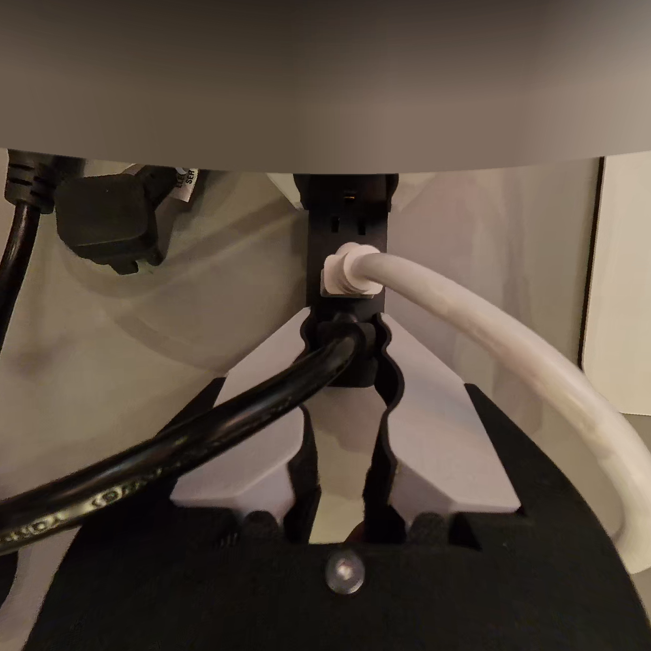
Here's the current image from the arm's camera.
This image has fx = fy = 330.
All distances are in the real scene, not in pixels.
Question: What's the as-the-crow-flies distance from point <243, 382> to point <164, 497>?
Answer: around 0.035 m

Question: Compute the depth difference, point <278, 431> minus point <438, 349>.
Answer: around -0.104 m

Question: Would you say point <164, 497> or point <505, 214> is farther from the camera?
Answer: point <505, 214>

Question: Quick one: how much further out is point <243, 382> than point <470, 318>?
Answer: around 0.026 m

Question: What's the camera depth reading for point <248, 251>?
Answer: around 0.184 m

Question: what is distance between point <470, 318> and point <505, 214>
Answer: around 0.148 m

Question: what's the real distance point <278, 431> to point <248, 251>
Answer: around 0.130 m

